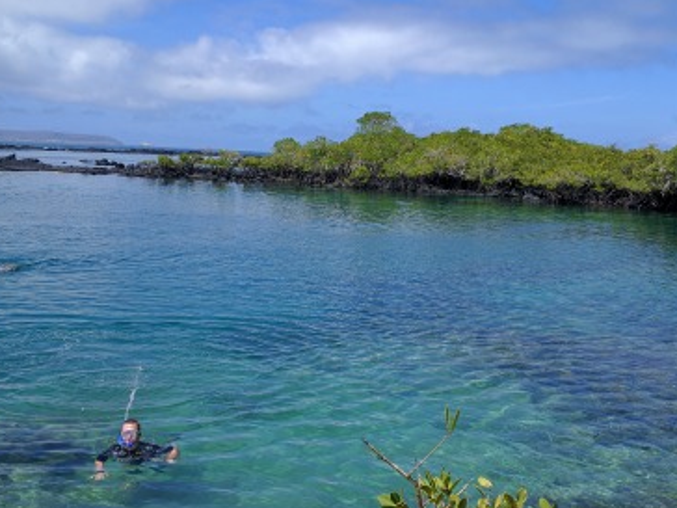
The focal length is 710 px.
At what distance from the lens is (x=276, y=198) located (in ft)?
209

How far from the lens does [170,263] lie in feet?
92.3

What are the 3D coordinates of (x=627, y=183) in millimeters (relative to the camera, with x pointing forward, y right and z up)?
(59952, 24814, 6054)

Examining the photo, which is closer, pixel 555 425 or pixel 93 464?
pixel 93 464

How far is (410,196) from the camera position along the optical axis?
70.5 meters

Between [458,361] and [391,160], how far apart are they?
59.7 metres

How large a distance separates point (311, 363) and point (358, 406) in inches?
105

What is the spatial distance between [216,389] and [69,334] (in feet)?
17.7

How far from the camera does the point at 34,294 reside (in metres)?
21.1

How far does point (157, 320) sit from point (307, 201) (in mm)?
42479

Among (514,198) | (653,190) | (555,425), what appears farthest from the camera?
(514,198)

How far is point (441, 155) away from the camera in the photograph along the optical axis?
70.4 meters

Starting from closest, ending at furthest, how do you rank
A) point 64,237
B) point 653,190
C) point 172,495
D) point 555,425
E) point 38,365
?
point 172,495, point 555,425, point 38,365, point 64,237, point 653,190

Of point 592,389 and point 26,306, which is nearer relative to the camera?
point 592,389

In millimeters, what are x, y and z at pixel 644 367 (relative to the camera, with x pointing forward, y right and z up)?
(16162, 7081, -2626)

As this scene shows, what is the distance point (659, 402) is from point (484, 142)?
6505 centimetres

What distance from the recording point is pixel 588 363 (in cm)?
1626

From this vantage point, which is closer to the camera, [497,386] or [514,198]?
[497,386]

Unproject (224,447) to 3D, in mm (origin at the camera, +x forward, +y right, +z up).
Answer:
(11210, -1804, -3060)

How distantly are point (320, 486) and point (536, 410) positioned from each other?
5.01 m

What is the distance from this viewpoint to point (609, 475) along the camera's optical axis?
10.5 meters

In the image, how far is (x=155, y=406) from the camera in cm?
1281

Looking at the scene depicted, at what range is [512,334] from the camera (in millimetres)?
18768
